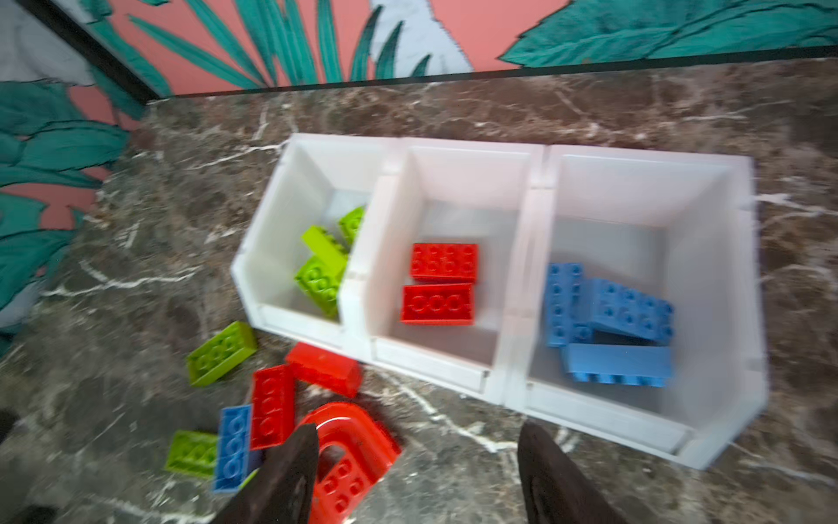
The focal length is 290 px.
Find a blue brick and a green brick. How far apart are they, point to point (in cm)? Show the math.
Blue brick: at (595, 363), depth ≈ 20.6 cm
Green brick: at (231, 346), depth ≈ 30.9 cm
Gap across the image ≈ 32.0 cm
Depth gap = 30.9 - 20.6 = 10.3 cm
Total distance = √(gap across the image² + depth gap²) = √(32.0² + 10.3²) = 33.6 cm
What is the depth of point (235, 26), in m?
0.416
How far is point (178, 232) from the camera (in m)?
0.407
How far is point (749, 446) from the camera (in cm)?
19.9
